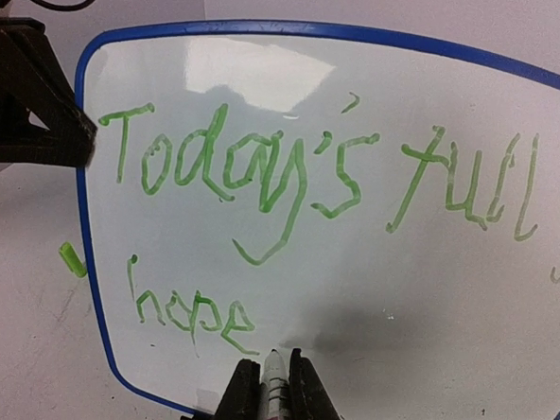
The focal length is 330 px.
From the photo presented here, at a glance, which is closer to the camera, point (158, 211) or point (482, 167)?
point (482, 167)

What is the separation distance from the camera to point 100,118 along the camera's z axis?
0.394 feet

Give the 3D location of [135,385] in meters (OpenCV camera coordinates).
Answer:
(-0.091, 0.112, 0.173)

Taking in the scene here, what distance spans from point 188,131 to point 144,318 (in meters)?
0.098

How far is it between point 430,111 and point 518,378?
137 mm

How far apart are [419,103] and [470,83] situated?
0.020 m

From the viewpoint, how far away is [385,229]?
0.109 metres

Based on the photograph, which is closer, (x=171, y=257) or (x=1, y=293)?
(x=171, y=257)

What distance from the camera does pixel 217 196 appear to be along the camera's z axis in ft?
0.387

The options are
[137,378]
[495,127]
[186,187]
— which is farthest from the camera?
[137,378]

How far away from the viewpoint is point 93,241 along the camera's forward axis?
141mm

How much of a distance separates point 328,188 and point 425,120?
4.0cm

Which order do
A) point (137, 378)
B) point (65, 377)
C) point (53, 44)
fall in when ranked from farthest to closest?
point (53, 44) > point (65, 377) > point (137, 378)

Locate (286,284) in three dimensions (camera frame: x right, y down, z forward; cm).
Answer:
(0.2, 2.9, 12.3)

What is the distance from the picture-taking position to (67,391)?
0.193m

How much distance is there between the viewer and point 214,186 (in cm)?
11.7

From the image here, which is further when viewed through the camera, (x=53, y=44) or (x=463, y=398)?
(x=53, y=44)

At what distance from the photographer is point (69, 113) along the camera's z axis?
11.9cm

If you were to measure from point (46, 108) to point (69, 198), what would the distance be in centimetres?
30.7

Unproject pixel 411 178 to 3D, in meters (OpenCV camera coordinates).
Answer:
(0.044, -0.010, 0.102)

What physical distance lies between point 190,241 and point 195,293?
25 millimetres

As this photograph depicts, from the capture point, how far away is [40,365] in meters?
0.204

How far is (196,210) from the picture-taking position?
12.2 centimetres
